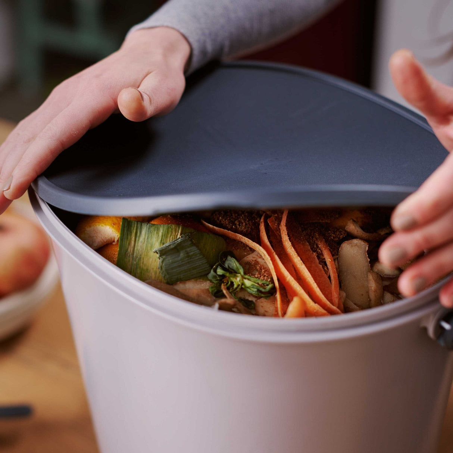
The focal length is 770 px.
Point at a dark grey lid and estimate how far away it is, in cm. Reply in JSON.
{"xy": [248, 148], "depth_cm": 55.4}
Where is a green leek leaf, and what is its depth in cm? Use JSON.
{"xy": [153, 240], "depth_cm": 54.8}
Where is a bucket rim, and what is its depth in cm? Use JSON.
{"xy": [232, 319], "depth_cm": 46.7}
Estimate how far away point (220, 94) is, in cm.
65.8
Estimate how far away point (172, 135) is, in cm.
58.1
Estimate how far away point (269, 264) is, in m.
0.539
